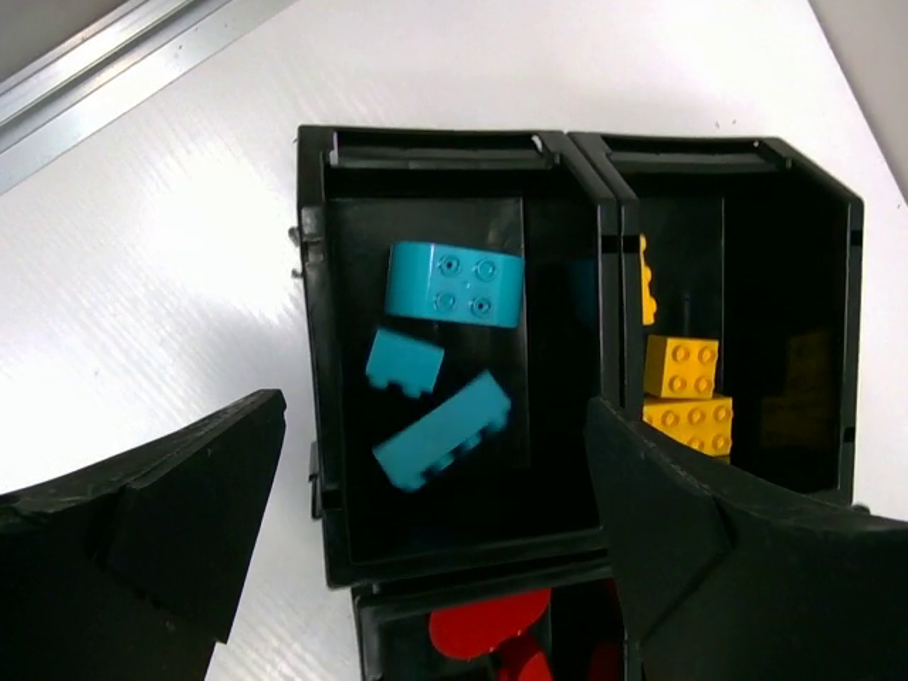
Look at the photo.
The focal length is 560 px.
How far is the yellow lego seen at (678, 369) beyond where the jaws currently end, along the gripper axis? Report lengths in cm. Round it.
The approach depth from the fingertips to the yellow lego seen at (678, 369) is about 9 cm.

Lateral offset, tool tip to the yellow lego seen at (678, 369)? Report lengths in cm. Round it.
I need to move sideways to line up with the yellow lego seen at (678, 369), and the move is 12 cm to the right.

